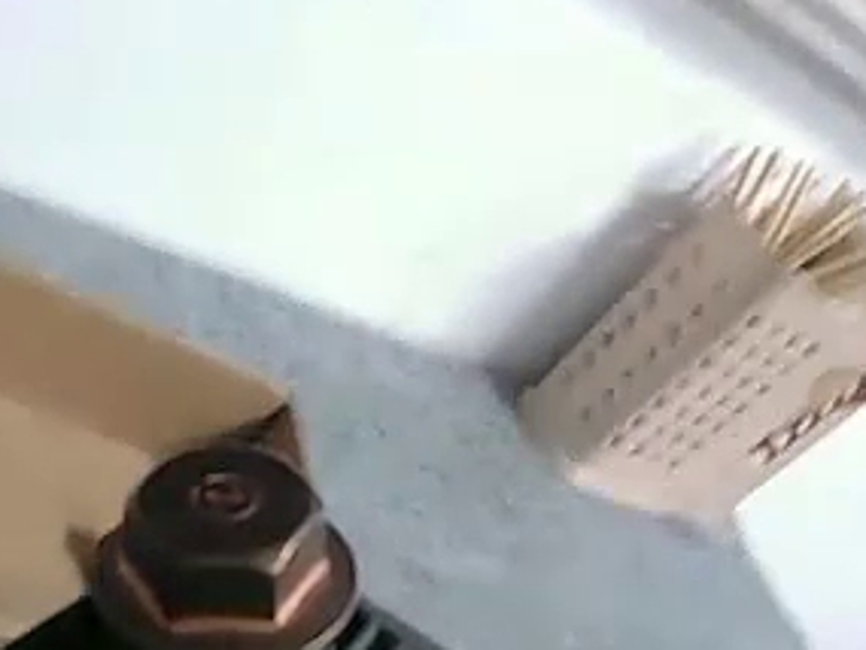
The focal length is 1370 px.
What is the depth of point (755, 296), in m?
0.657
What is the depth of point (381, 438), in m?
0.631
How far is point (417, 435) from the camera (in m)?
0.655
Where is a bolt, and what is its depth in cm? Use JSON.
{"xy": [220, 554], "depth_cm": 10.7}
